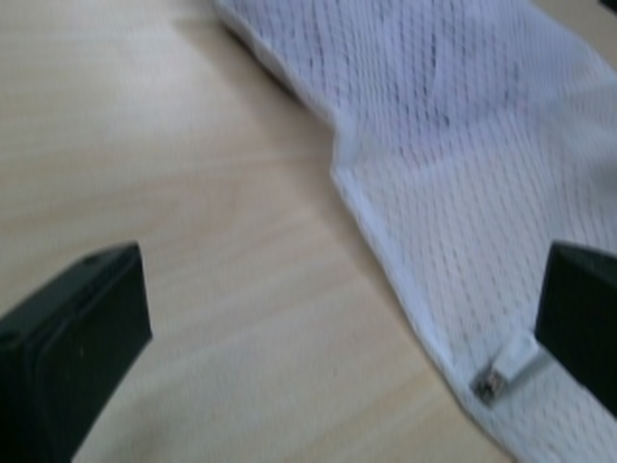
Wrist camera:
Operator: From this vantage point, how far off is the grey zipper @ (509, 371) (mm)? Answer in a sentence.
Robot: The grey zipper @ (509, 371) sits 161 mm from the camera.
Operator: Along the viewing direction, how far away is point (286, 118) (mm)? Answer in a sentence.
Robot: Seen from the camera, point (286, 118) lies at a depth of 223 mm.
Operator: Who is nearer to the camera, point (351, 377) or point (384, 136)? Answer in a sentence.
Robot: Between point (351, 377) and point (384, 136), the one that comes first in depth is point (351, 377).
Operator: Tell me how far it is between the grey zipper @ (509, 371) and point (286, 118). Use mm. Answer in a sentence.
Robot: distance from the grey zipper @ (509, 371) to point (286, 118) is roughly 157 mm
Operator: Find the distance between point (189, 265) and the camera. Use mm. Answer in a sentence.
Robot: The depth of point (189, 265) is 158 mm.
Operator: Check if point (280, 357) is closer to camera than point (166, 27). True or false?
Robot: True
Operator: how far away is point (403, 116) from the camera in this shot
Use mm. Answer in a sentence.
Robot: The depth of point (403, 116) is 222 mm.
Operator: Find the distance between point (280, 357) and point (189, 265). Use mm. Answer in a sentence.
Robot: The 3D distance between point (280, 357) and point (189, 265) comes to 49 mm.
